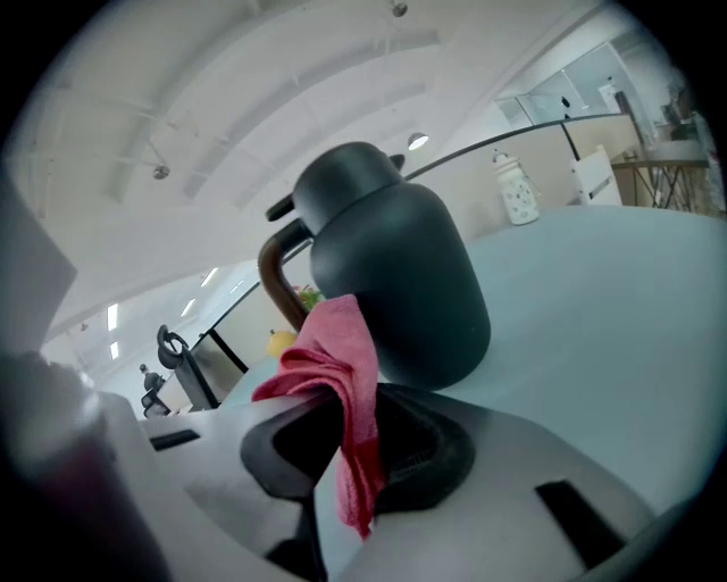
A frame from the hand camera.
> What's the range from the camera to pixel x=284, y=185?
363.9 centimetres
> From the camera, how far is the matte black kettle?
10.5 centimetres
> dist pixel x=301, y=205 to pixel x=353, y=238?
5.6 centimetres
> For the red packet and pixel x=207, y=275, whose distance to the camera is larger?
I can't spot any red packet.
> Point to a crumpled pink cloth.
x=334, y=364
